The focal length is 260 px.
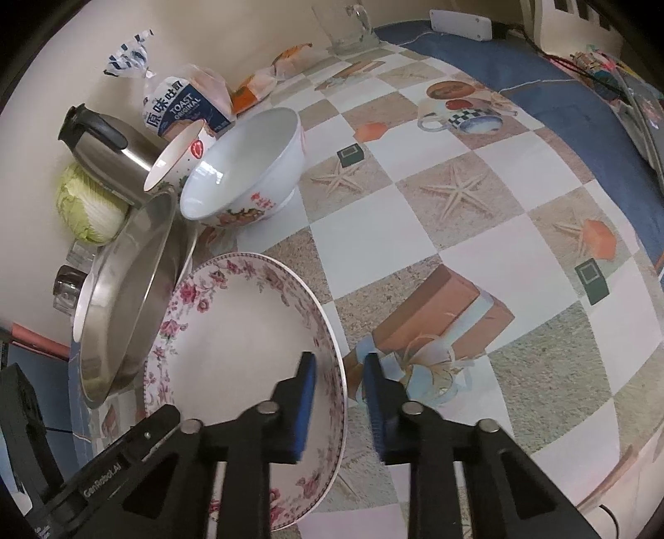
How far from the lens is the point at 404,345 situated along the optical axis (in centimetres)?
12.8

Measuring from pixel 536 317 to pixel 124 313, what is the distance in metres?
0.361

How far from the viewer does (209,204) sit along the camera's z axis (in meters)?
0.188

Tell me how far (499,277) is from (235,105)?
1.426 ft

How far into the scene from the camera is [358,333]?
140 mm

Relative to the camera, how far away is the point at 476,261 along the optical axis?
0.126 meters

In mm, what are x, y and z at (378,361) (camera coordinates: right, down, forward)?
(18, 30, 107)

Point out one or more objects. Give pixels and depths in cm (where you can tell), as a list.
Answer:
- white floral bowl (249, 165): 19.5 cm
- glass mug (345, 25)
- steel plate (125, 290): 23.1 cm
- steel kettle (108, 149)
- red-rimmed bowl (178, 153)

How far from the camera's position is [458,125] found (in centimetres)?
15.8

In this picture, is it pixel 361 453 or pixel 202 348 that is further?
pixel 202 348

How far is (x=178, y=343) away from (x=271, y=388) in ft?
0.333

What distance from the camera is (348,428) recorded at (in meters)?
0.123

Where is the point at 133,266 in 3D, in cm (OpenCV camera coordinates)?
(-25.1, -3.2, 23.9)

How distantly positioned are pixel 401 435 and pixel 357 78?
357 millimetres

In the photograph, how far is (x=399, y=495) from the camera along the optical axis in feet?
0.328

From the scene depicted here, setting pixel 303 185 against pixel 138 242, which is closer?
pixel 303 185

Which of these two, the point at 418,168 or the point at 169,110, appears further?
the point at 169,110

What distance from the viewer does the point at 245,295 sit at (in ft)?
0.554
